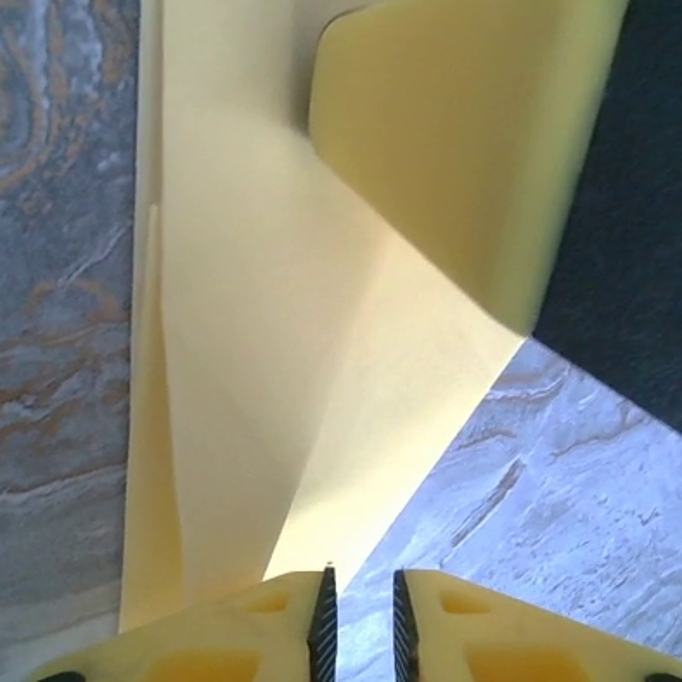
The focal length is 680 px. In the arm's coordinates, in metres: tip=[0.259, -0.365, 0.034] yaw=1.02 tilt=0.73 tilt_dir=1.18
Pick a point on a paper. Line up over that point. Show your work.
Paper: pixel (293, 367)
Spot straight below the gripper: (283, 544)
Gap right in the picture ≈ 0.003 m
Gap up in the picture ≈ 0.029 m
Picture right, in the arm's axes = (cos(yaw), sin(yaw)) = (cos(1.02), sin(1.02)) = (0.523, 0.852)
Picture up, in the arm's axes = (-sin(yaw), cos(yaw)) = (-0.852, 0.523)
Move = gap right × picture right + gap up × picture up = 0.003 × (0.523, 0.852) + 0.029 × (-0.852, 0.523) = (-0.023, 0.018) m
Goal = tip + move = (0.259, -0.365) + (-0.023, 0.018) = (0.236, -0.347) m
Distance to move = √((-0.023)² + 0.018²) = 0.029 m
Lined up before moving (within 0.02 m)? 0.029 ≥ 0.02, so no
